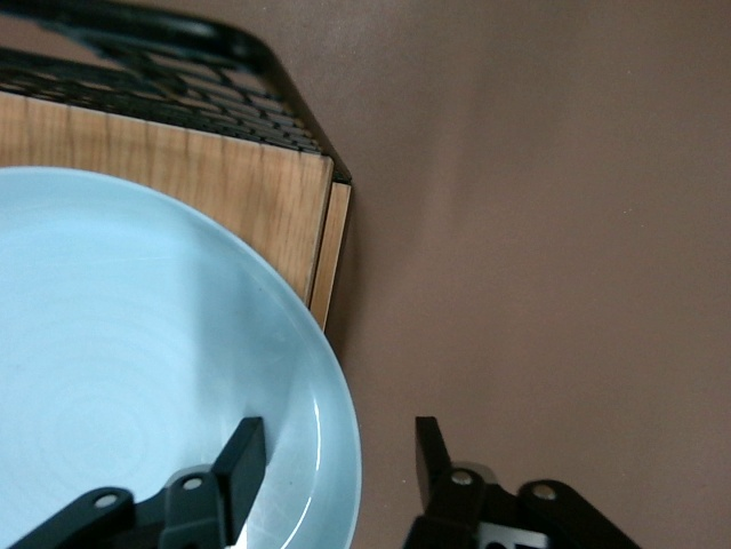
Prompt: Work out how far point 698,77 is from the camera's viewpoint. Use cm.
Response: About 28.4 centimeters.

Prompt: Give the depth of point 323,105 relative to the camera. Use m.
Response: It's 0.288 meters away.

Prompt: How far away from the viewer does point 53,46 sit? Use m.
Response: Looks like 0.096 meters.

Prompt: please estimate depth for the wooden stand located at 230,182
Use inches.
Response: I'd estimate 5.5 inches.

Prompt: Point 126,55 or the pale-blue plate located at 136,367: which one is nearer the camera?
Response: Point 126,55, by the look of it.

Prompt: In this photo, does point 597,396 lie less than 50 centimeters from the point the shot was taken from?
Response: yes

